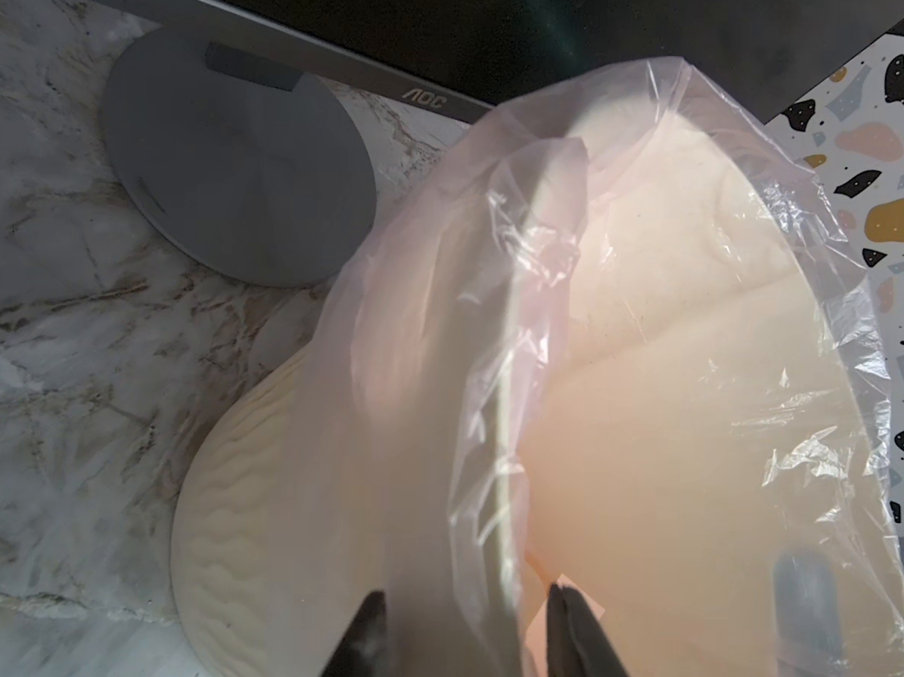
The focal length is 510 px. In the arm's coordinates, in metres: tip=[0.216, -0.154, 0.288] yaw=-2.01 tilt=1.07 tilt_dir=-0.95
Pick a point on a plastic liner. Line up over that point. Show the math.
Plastic liner: at (700, 421)
Where the gripper would land: (147, 580)
Offset right in the picture ≈ 0.196 m
Offset up in the picture ≈ 0.072 m
Picture right, in the arm's axes = (cos(yaw), sin(yaw)) = (cos(-2.01), sin(-2.01)) = (-0.425, -0.905)
Picture up, in the arm's axes = (-sin(yaw), cos(yaw)) = (0.905, -0.425)
Move = offset right × picture right + offset up × picture up = 0.196 × (-0.425, -0.905) + 0.072 × (0.905, -0.425) = (-0.018, -0.208) m
New position = tip + move = (0.216, -0.154) + (-0.018, -0.208) = (0.198, -0.362) m
Length of the move = √((-0.018)² + (-0.208)²) = 0.209 m
Lined up before moving (within 0.02 m)? 0.209 ≥ 0.02, so no
